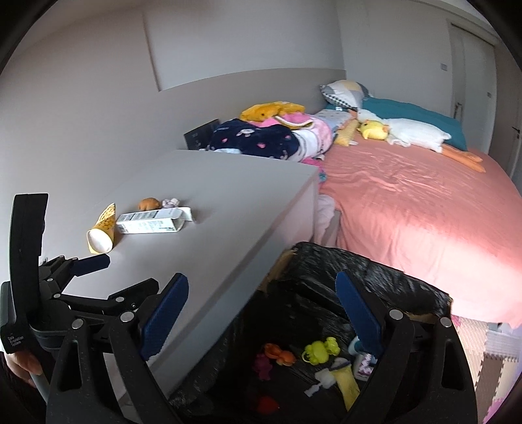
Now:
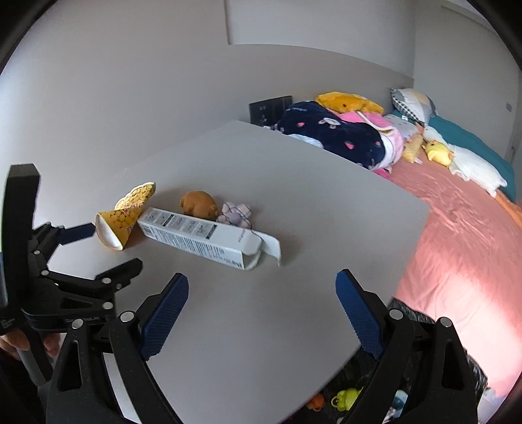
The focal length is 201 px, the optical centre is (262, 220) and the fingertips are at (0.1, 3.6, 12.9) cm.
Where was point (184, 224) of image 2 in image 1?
[141, 215]
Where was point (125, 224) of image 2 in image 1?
[110, 226]
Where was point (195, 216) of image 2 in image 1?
[147, 210]
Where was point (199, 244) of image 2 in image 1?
[150, 223]
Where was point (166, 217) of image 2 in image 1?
[131, 215]
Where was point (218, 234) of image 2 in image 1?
[159, 214]
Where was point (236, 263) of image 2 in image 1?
[171, 228]
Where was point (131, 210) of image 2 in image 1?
[110, 218]
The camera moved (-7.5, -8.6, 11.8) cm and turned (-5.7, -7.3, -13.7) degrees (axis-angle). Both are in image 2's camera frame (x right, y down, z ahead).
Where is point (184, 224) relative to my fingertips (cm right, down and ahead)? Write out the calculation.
In image 1: (141, 215)
Lens distortion: too large to triangulate
Depth ≈ 19.5 cm
Right of the camera ≈ -8.0 cm
Down from the camera ≈ 0.4 cm
Offset = (right, down, depth) - fingertips = (-8.0, 0.4, 19.5) - (0.1, 3.6, 12.9) = (-8.1, -3.2, 6.6) cm
Is that point where the fingertips would close? no
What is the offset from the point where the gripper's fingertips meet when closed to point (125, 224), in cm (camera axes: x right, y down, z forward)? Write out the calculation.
In image 1: (110, 226)
Lens distortion: too large to triangulate
Depth ≈ 18.8 cm
Right of the camera ≈ -15.5 cm
Down from the camera ≈ 0.4 cm
Offset = (right, down, depth) - fingertips = (-15.5, 0.4, 18.8) - (0.1, 3.6, 12.9) = (-15.6, -3.2, 5.9) cm
Is that point where the fingertips would close? no
